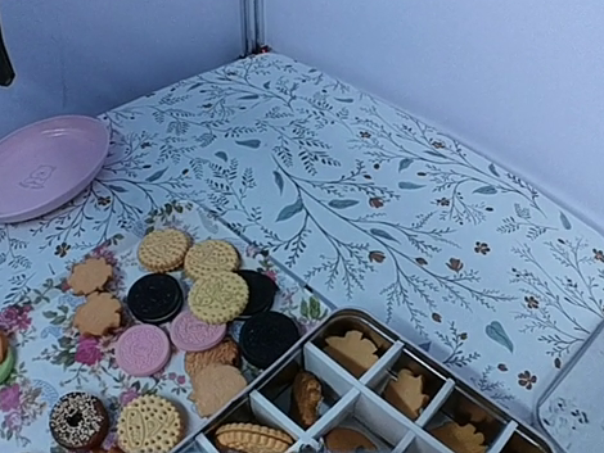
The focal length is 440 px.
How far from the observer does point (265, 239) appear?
16.00 inches

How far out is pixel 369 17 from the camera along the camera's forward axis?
56.8 centimetres

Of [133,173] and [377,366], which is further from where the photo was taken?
[133,173]

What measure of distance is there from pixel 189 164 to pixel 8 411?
323 millimetres

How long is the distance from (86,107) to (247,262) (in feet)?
1.473

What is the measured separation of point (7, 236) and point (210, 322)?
273mm

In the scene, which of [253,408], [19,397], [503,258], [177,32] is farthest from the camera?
[177,32]

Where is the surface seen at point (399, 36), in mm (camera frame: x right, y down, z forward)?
(131, -259, 549)

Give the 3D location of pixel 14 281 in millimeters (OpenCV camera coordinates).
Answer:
(-279, 51, 361)

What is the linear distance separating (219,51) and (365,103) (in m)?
0.317

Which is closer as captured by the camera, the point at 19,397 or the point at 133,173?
the point at 19,397

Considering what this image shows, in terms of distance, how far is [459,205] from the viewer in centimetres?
44.6

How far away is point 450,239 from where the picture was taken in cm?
41.0

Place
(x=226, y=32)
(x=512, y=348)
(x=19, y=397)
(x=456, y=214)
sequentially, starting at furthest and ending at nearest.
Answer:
(x=226, y=32)
(x=456, y=214)
(x=512, y=348)
(x=19, y=397)

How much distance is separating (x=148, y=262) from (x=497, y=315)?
0.306 meters

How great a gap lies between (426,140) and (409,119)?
0.051m

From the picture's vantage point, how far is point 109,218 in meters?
0.424

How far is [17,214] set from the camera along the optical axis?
1.282 feet

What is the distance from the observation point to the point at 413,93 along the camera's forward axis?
579 millimetres

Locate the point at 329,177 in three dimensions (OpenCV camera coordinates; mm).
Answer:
(30, -53, 472)

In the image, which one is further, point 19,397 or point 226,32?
point 226,32

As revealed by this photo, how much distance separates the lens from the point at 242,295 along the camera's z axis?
1.076ft

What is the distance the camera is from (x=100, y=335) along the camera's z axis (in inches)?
12.07
